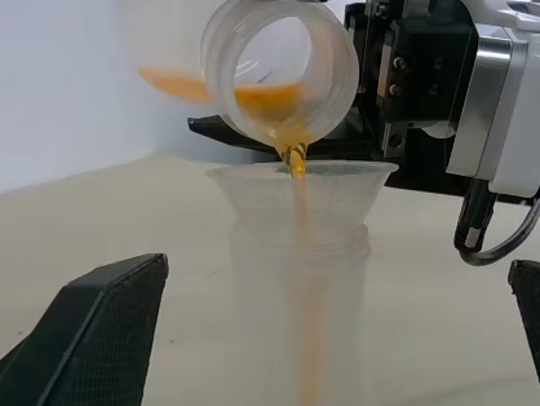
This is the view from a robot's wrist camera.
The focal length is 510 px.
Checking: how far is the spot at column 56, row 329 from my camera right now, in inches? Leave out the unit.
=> 2.7
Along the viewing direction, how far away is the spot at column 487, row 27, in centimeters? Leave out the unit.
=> 16.9
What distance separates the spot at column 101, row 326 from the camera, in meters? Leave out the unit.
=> 0.070
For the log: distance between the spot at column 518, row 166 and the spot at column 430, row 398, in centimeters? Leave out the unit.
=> 17.2
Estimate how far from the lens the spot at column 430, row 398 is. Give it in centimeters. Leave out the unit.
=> 27.9
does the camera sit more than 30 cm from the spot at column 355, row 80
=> No
